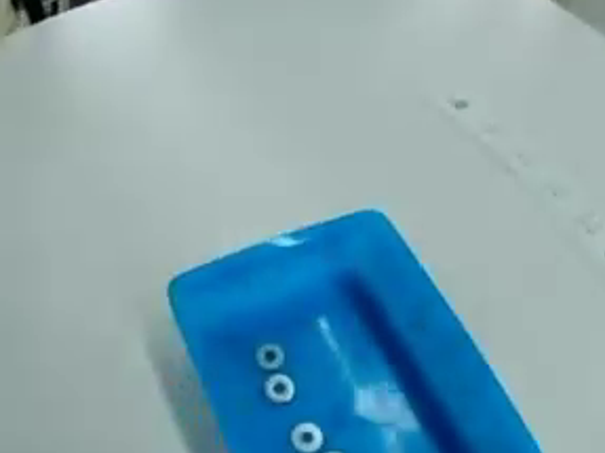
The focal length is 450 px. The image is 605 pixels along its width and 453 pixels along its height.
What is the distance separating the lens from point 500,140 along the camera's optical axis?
1.273ft

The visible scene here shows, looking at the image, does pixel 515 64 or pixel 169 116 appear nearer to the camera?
pixel 169 116

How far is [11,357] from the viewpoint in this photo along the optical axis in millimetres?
227

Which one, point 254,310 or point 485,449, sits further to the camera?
point 254,310

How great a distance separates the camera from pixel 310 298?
0.264 metres

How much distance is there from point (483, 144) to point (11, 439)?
16.87 inches

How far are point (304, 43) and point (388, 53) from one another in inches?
3.70

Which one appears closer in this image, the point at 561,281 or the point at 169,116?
the point at 561,281

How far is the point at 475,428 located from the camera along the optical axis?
20.6 centimetres

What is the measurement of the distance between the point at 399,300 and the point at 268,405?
9.4 cm

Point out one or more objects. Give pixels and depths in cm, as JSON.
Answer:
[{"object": "blue container", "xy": [355, 386], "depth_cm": 23.1}]

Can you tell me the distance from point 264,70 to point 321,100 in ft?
0.243

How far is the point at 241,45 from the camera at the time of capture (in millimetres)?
464

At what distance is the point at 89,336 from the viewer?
0.242 m

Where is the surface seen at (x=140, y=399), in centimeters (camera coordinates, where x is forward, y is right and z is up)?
(22.0, -9.0, -9.3)

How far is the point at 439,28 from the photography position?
0.539 meters

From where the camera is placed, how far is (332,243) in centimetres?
25.6

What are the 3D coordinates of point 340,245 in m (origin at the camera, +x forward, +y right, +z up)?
(0.261, 0.022, -0.011)
